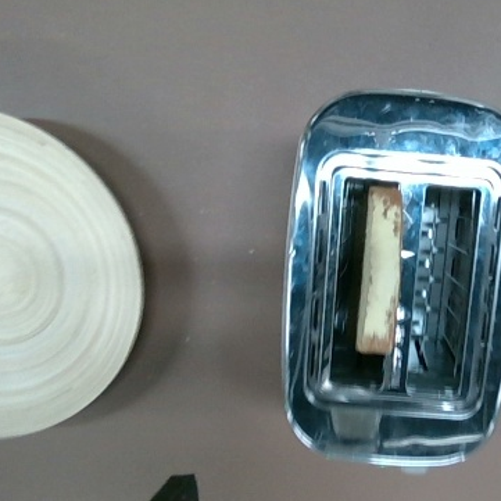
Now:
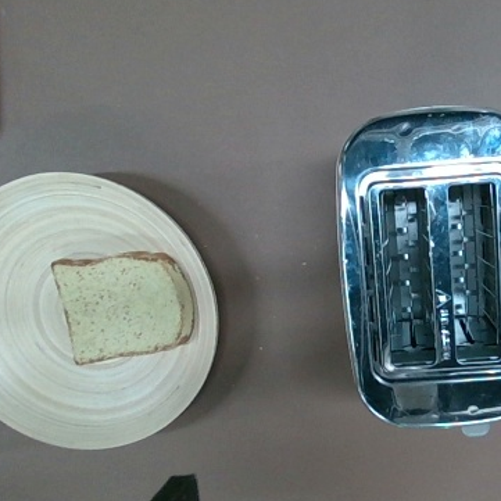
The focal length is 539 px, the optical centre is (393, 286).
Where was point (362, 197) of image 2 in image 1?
[325, 182]
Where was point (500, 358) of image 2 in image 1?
[455, 393]
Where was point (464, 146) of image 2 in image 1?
[451, 142]
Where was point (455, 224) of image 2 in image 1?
[426, 231]
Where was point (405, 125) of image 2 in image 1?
[387, 106]
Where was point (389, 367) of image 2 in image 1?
[326, 385]
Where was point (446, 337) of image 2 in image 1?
[397, 360]
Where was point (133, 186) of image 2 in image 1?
[66, 131]
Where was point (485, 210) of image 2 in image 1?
[461, 221]
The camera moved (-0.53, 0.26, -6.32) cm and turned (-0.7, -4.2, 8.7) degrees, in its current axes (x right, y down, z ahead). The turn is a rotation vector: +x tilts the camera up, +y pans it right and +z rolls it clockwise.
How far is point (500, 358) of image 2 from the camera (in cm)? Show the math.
In image 1: (455, 393)
Lens distortion: small
Corrected for the turn = (455, 393) rotated by (0.7, 4.2, -8.7) degrees = (510, 374)
Disparity in y = 374 − 358 = 16 px
Pixels from centre = 374 − 286 = 88 px
Depth = (focal length × move down − pixels from centre × move ahead) ÷ disparity = (539 × 0.26 − 88 × (-6.32)) ÷ 16 = (140.14 − (-556.16)) ÷ 16 = 696.3 ÷ 16 = 43.5 cm
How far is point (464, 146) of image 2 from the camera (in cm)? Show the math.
In image 1: (451, 142)
Lens distortion: small
Corrected for the turn = (451, 142) rotated by (0.7, 4.2, -8.7) degrees = (468, 123)
Disparity in y = 123 − 146 = -23 px
Pixels from centre = 123 − 286 = -163 px
Depth = (focal length × move down − pixels from centre × move ahead) ÷ disparity = (539 × 0.26 − (-163) × (-6.32)) ÷ (-23) = (140.14 − 1030.16) ÷ (-23) = -890.02 ÷ (-23) = 38.7 cm
